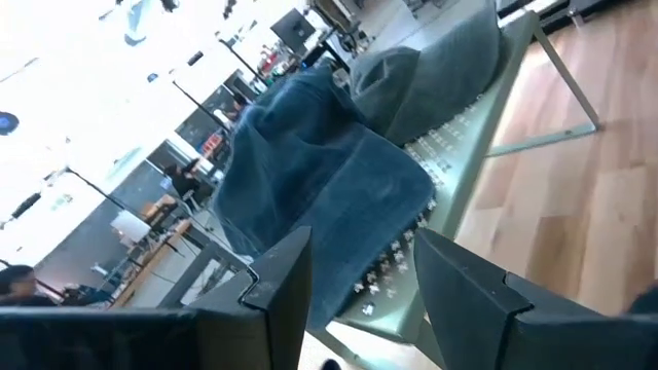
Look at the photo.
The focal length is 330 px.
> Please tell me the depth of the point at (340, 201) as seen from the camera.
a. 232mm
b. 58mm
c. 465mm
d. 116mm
a
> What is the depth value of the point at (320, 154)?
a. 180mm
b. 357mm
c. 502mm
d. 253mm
d
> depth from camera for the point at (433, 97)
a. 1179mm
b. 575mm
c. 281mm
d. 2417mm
c
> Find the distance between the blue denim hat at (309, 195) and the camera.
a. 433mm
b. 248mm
b
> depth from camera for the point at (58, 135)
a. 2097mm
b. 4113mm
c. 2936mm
c
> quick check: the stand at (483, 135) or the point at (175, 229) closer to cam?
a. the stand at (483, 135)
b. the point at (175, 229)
a
